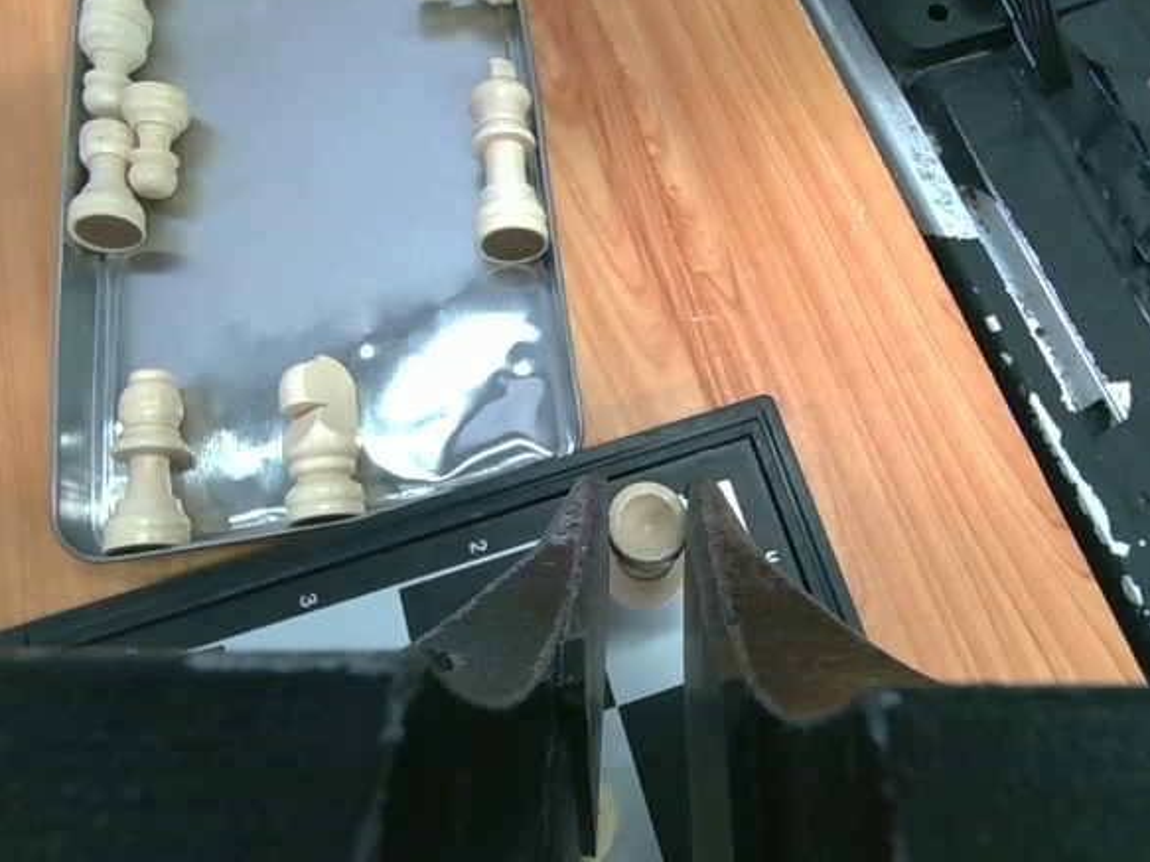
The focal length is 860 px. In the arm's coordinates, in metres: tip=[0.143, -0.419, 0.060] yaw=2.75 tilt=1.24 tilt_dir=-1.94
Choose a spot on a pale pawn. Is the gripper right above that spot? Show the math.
Pale pawn: pixel (646, 533)
Where the gripper would land: (663, 547)
Gap right in the picture ≈ 0.000 m
Gap up in the picture ≈ -0.007 m
Picture right, in the arm's axes = (cos(yaw), sin(yaw)) = (cos(2.75), sin(2.75)) = (-0.924, 0.382)
Picture up, in the arm's axes = (-sin(yaw), cos(yaw)) = (-0.382, -0.924)
Move = gap right * picture right + gap up * picture up = 0.000 * (-0.924, 0.382) + (-0.007) * (-0.382, -0.924) = (0.003, 0.006) m
Goal = tip + move = (0.143, -0.419) + (0.003, 0.006) = (0.146, -0.413) m
Length of the move = sqrt(0.003^2 + 0.006^2) = 0.007 m
Lined up (within 0.02 m)? 0.007 < 0.02, so yes
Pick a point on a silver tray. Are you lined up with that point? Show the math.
Silver tray: pixel (322, 174)
Where the gripper would land: (663, 547)
Gap right in the picture ≈ -0.092 m
Gap up in the picture ≈ 0.099 m
Picture right, in the arm's axes = (cos(yaw), sin(yaw)) = (cos(2.75), sin(2.75)) = (-0.924, 0.382)
Picture up, in the arm's axes = (-sin(yaw), cos(yaw)) = (-0.382, -0.924)
Move = gap right * picture right + gap up * picture up = -0.092 * (-0.924, 0.382) + 0.099 * (-0.382, -0.924) = (0.047, -0.127) m
Goal = tip + move = (0.143, -0.419) + (0.047, -0.127) = (0.190, -0.546) m
Length of the move = sqrt(0.047^2 + (-0.127)^2) = 0.135 m
Lined up (within 0.02 m)? 0.135 >= 0.02, so no
